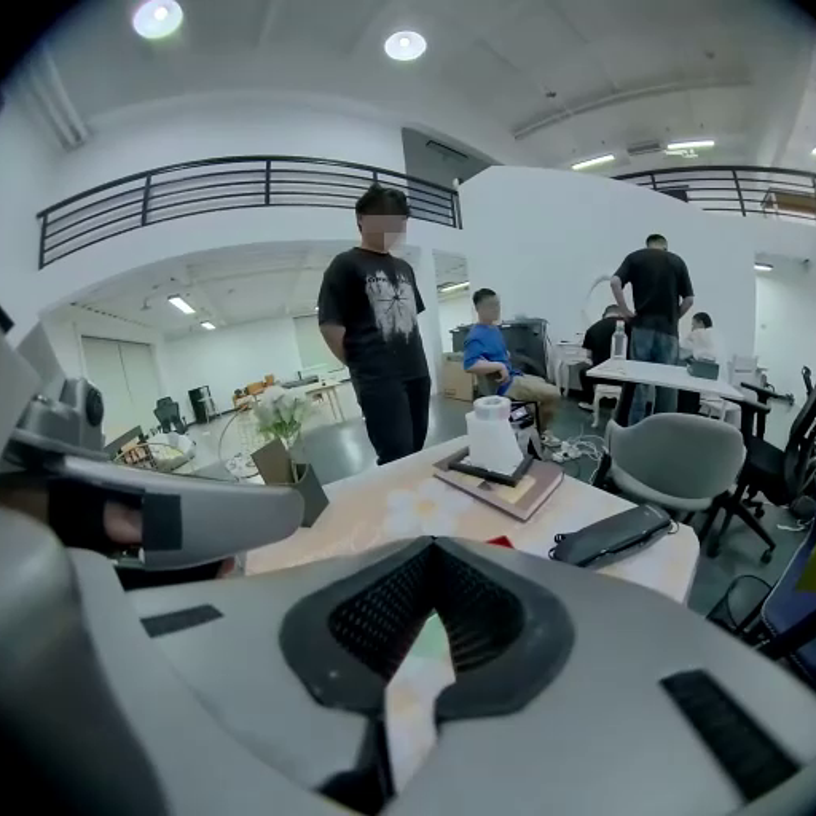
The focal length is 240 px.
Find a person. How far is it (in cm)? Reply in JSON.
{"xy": [381, 325], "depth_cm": 87.6}
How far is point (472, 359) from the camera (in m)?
1.601
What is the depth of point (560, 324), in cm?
281.3
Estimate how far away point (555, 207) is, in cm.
230.4
